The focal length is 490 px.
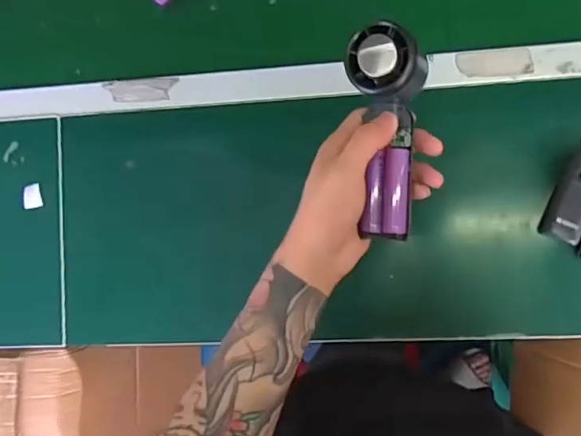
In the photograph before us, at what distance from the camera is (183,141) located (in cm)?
85.3

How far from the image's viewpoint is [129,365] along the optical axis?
3.685ft

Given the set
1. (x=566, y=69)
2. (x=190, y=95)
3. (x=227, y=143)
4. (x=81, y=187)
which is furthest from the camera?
(x=227, y=143)

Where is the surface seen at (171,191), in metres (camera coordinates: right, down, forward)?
(-0.190, -0.044, 0.844)

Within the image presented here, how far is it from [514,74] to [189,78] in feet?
1.31

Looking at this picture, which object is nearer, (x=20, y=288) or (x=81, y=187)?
(x=81, y=187)

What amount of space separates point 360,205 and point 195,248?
555 millimetres

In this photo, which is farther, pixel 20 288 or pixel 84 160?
pixel 20 288

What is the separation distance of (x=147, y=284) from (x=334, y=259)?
1.688 feet

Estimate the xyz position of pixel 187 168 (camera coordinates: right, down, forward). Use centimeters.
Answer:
(-16.8, -8.4, 86.0)

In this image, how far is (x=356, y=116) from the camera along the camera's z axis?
0.40 meters

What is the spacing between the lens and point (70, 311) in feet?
2.32

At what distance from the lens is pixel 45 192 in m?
0.70

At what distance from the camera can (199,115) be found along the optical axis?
2.850 ft

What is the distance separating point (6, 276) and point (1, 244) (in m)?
0.07

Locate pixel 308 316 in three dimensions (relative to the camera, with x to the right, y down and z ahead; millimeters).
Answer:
(14, 74, 373)

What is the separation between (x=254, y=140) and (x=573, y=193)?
1.898 feet

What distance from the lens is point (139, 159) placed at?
2.604 feet

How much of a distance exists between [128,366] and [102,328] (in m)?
0.41

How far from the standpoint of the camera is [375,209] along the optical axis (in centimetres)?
38.2

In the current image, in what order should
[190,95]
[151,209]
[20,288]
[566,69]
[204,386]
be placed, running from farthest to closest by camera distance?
[20,288], [151,209], [190,95], [566,69], [204,386]

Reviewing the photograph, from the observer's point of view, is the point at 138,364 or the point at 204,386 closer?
the point at 204,386

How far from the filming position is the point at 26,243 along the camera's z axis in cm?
107.1
